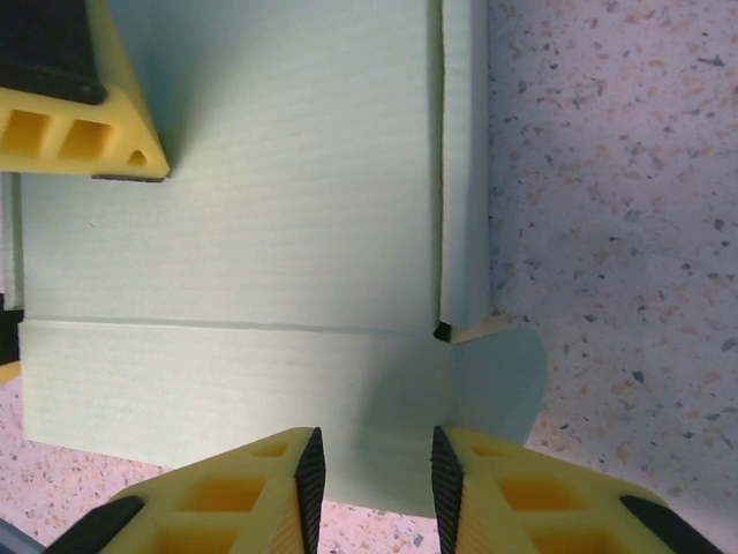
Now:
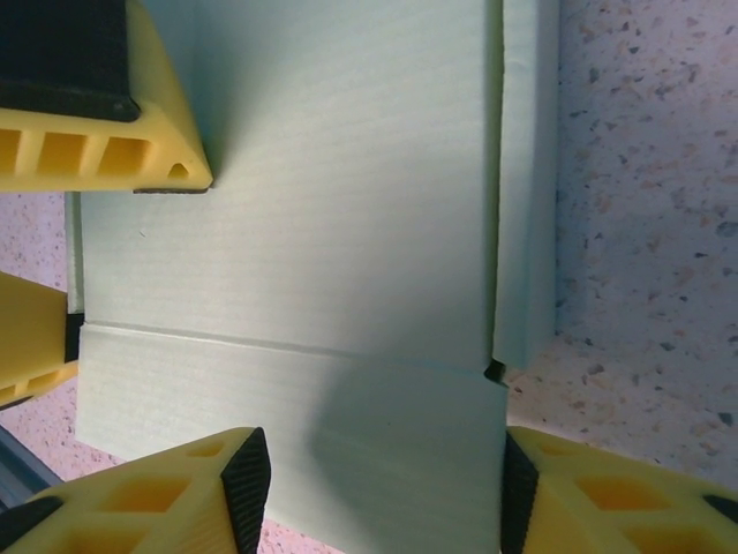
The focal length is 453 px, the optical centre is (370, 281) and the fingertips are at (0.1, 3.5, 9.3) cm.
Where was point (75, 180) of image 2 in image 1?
[35, 161]
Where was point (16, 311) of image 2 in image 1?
out of view
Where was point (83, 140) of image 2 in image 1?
[47, 120]
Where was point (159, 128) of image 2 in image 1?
[123, 113]
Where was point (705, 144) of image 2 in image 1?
[612, 146]
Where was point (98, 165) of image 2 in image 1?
[60, 147]
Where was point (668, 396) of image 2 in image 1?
[592, 361]
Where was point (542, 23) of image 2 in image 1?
[475, 37]
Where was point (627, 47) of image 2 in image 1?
[549, 64]
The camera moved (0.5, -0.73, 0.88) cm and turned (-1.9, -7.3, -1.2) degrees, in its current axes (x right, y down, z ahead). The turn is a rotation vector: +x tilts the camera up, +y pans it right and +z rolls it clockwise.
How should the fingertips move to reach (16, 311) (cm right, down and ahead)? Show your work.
Same point in image 1: out of view, so can't triangulate
Estimated depth ≈ 14.9 cm
Right of the camera ≈ -11.8 cm
Down from the camera ≈ 1.0 cm
Offset = (right, down, depth) - fingertips = (-11.8, 1.0, 14.9) - (0.1, 3.5, 9.3) = (-11.9, -2.5, 5.6) cm
Between the fingers? no
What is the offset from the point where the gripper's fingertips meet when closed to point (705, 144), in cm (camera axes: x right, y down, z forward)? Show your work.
Same point in image 1: (612, 146)
Lens distortion: small
Corrected for the turn = (612, 146) rotated by (1.9, 7.3, 1.2) degrees = (699, 124)
Shift in y = 124 - 144 = -20 px
Pixels from centre = 124 - 281 = -157 px
Depth = (focal length * move down - pixels from centre * move ahead) / shift = (453 * (-0.73) - (-157) * 0.88) / (-20) = (-330.69 - (-138.16)) / (-20) = -192.53 / (-20) = 9.6 cm
Right of the camera = (x - centre x) * depth / focal length = (705 - 370) * 9.6 / 453 = 7.1 cm
Down from the camera = (y - centre y) * depth / focal length = (144 - 281) * 9.6 / 453 = -2.9 cm
Offset = (right, down, depth) - fingertips = (7.1, -2.9, 9.6) - (0.1, 3.5, 9.3) = (7.0, -6.4, 0.3) cm
Between the fingers? no
